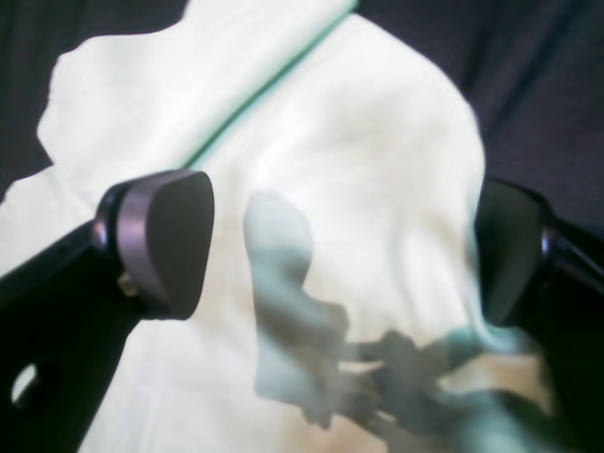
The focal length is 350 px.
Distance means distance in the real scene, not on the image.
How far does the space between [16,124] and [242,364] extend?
21.8 centimetres

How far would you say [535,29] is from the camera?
9.5cm

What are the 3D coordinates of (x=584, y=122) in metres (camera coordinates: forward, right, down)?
(0.092, 0.081, -0.030)

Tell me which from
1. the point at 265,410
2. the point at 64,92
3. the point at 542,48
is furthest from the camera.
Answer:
the point at 64,92

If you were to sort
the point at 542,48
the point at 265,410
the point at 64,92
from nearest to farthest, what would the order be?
the point at 542,48, the point at 265,410, the point at 64,92

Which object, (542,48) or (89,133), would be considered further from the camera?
(89,133)

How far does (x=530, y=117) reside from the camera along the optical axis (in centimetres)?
9.8

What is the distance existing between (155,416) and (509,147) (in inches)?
8.45

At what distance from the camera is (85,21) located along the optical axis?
0.197 metres

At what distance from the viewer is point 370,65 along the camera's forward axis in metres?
0.122

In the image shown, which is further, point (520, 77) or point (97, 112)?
point (97, 112)

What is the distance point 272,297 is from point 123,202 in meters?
0.065

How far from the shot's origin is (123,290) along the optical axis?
0.234ft

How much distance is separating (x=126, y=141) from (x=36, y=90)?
3.50 inches

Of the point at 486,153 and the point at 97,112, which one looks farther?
the point at 97,112

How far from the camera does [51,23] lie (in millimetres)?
213

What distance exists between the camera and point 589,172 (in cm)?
9.2

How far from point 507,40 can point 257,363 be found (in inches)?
6.05

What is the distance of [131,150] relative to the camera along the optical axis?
0.608 ft

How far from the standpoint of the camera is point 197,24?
158 millimetres

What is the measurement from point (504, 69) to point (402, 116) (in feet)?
0.110

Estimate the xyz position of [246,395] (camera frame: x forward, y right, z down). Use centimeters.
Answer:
(16.3, -2.5, 7.8)

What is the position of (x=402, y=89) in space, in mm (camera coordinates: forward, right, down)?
(116, 35, -48)
